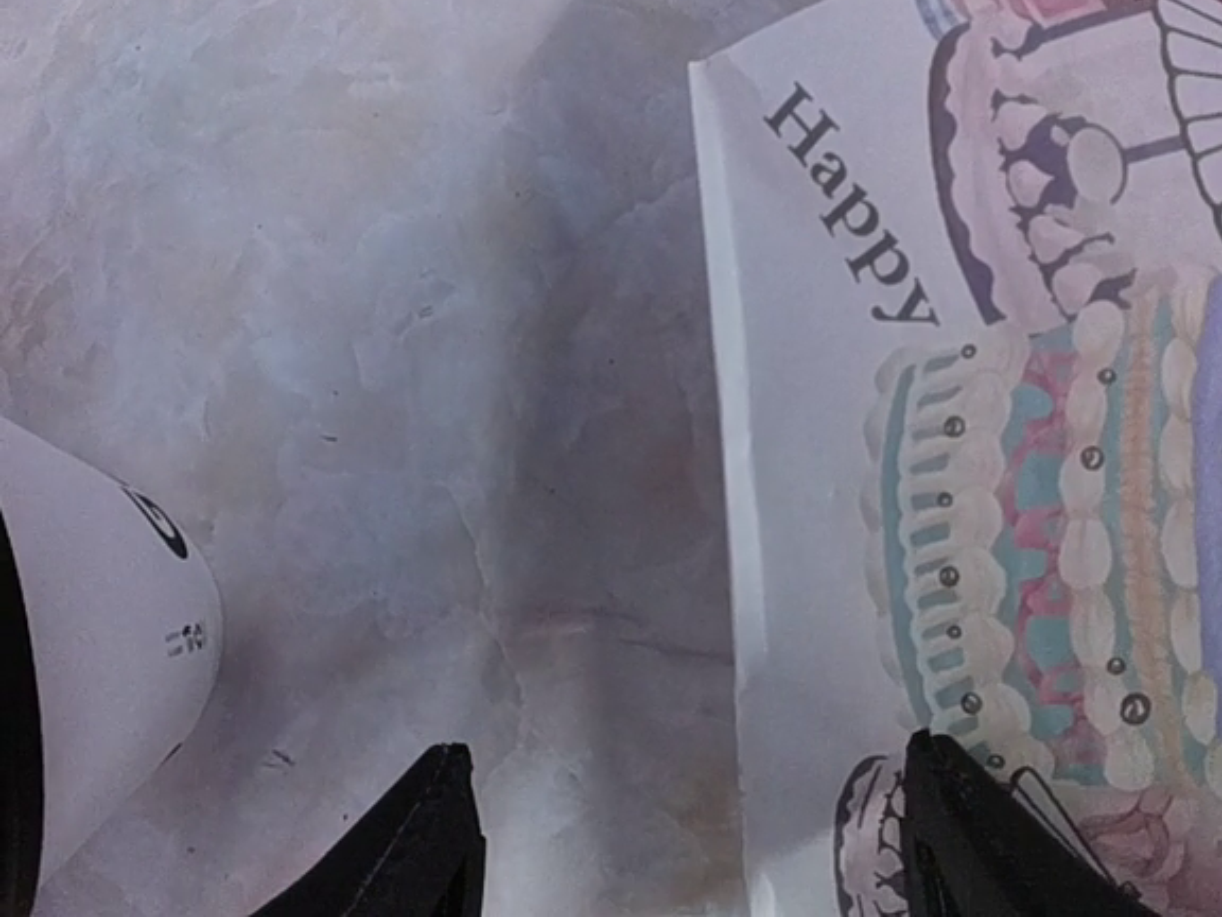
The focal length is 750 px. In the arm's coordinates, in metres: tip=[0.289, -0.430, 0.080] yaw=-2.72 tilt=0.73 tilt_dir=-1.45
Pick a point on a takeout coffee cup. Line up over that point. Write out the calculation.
Takeout coffee cup: pixel (111, 608)
Where the gripper would land: (609, 703)
Error right in the image ≈ -0.080 m
Error up in the image ≈ 0.022 m
Image right, in the arm's axes = (cos(yaw), sin(yaw)) = (cos(-2.72), sin(-2.72)) = (-0.912, -0.409)
Image up, in the arm's axes = (-sin(yaw), cos(yaw)) = (0.409, -0.912)
Move = error right × image right + error up × image up = -0.080 × (-0.912, -0.409) + 0.022 × (0.409, -0.912) = (0.082, 0.013) m
Goal = tip + move = (0.289, -0.430) + (0.082, 0.013) = (0.371, -0.417) m
Length of the move = √(0.082² + 0.013²) = 0.083 m
Lined up to begin with (within 0.02 m)? 0.083 ≥ 0.02, so no
